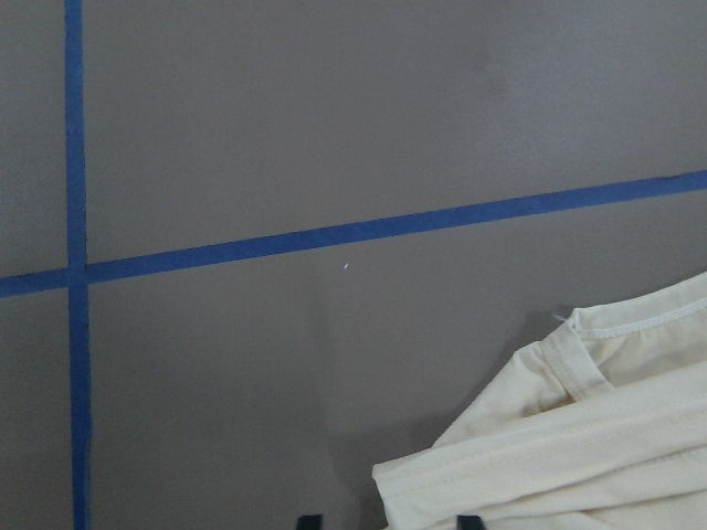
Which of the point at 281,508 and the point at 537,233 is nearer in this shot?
the point at 281,508

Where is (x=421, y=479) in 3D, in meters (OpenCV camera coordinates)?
(0.029, 0.093, 0.225)

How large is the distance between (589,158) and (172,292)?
22.3cm

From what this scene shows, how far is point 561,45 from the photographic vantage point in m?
0.281

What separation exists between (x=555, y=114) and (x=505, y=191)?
0.052 meters

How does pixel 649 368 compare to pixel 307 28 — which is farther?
pixel 307 28

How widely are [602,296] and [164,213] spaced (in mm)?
223

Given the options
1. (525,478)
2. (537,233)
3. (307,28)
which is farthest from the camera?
(307,28)

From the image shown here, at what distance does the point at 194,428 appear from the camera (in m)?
0.239

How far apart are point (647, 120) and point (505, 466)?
19.2 centimetres

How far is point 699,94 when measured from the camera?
0.895 feet

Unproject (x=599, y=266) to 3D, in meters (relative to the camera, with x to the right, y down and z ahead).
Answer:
(0.120, -0.001, 0.252)

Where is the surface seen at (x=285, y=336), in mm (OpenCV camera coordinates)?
(-33, 33, 249)

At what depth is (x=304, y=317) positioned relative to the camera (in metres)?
0.250

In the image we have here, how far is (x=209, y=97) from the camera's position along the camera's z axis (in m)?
0.280

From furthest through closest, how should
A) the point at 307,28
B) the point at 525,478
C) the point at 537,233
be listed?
the point at 307,28
the point at 537,233
the point at 525,478

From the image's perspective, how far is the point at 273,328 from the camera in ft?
0.819

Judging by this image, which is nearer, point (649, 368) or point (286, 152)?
point (649, 368)

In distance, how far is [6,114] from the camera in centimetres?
28.1

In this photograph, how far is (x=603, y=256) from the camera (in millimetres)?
253

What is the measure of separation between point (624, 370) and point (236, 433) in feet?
0.594

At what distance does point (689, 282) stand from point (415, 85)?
16.9 cm

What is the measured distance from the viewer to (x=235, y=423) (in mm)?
240
